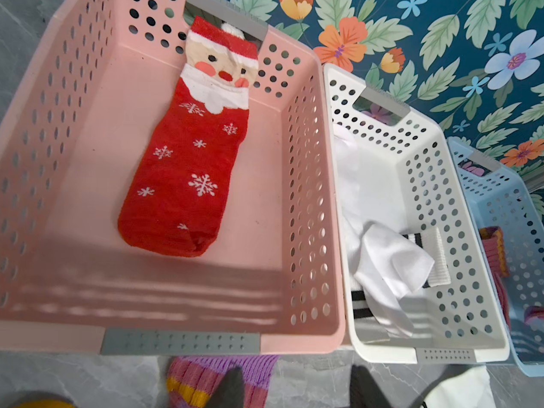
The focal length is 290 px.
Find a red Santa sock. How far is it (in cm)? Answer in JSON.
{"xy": [189, 159], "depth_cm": 27.1}
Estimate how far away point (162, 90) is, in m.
0.300
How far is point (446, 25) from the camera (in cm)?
37.5
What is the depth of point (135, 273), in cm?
22.4
